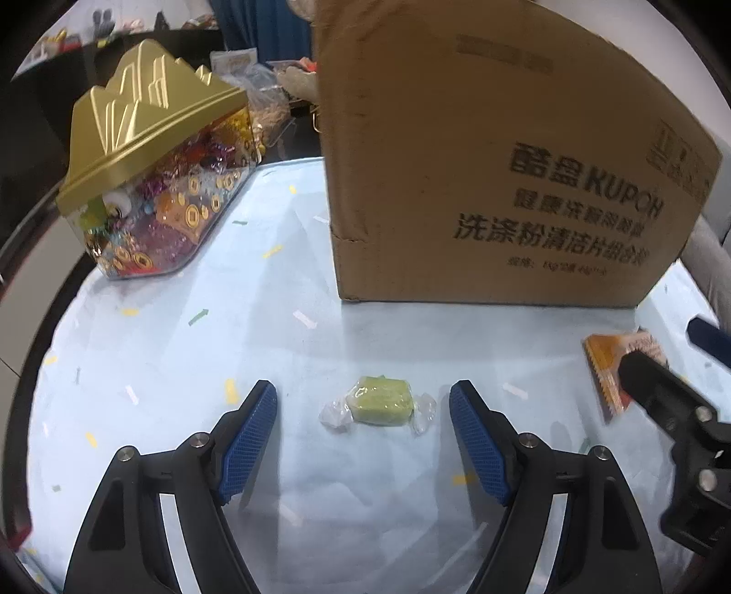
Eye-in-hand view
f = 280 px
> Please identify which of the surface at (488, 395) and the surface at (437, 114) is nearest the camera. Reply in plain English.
Pretty sure it's the surface at (437, 114).
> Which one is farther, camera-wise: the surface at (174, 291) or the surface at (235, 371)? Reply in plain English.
Farther: the surface at (174, 291)
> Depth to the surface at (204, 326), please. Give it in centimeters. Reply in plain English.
About 14.5 centimeters from the camera.
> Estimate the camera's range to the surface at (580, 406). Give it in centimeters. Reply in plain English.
Somewhere near 10.8 centimeters.
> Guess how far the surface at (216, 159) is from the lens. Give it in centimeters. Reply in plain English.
19.7 centimeters or so.
